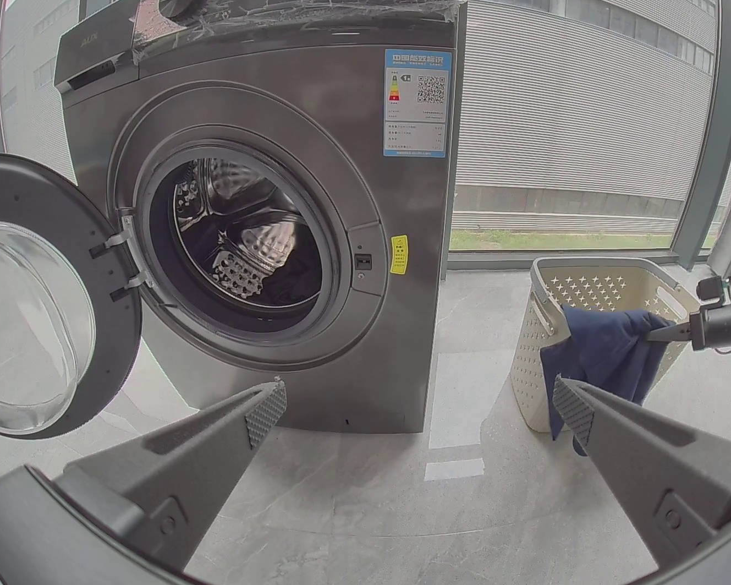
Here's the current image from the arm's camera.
The camera is separated from the spot at pixel column 161, row 305 by 0.483m.
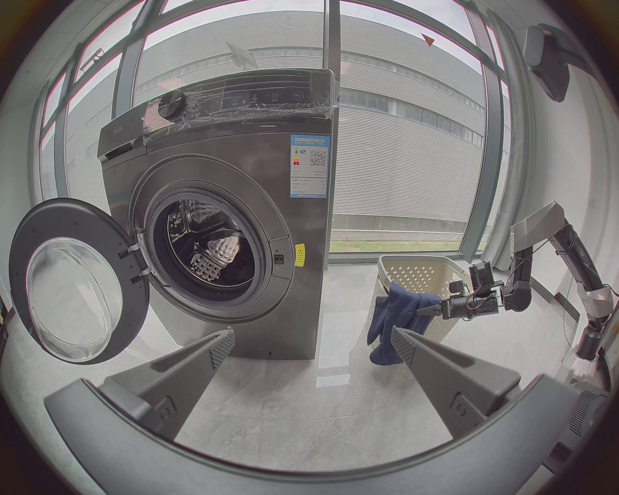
The camera is separated from the spot at pixel column 246, row 306 by 0.424m.
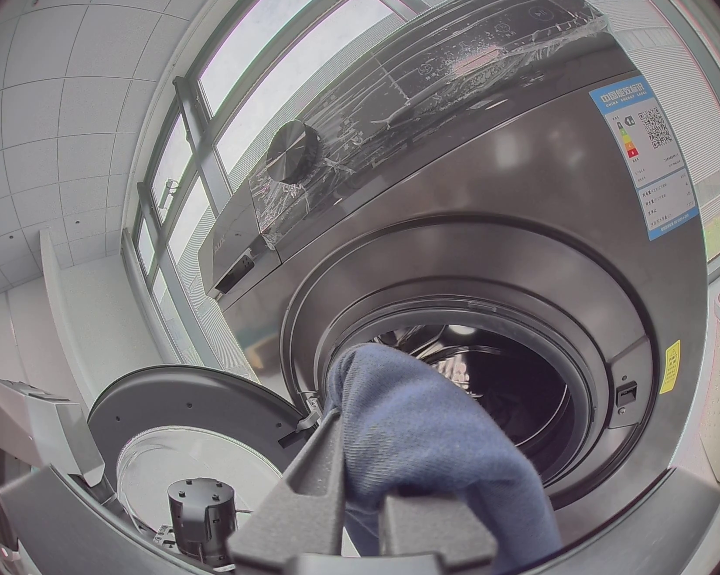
The camera is separated from the spot at pixel column 209, row 137 by 1.278m.
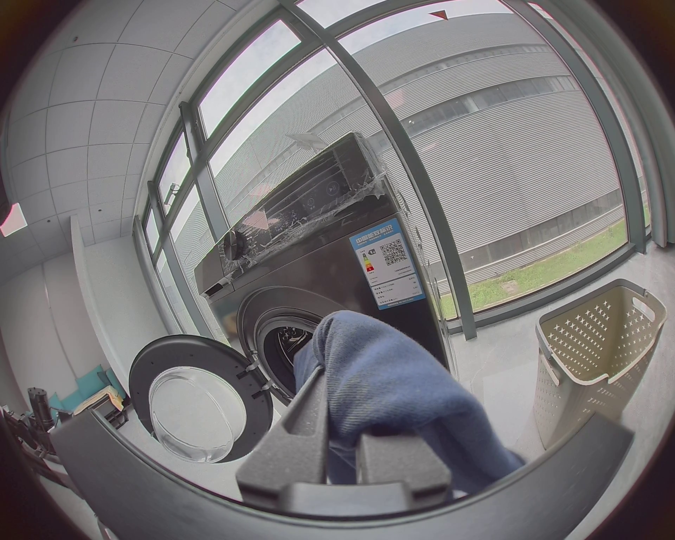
The camera is separated from the spot at pixel column 385, row 231 by 0.217m.
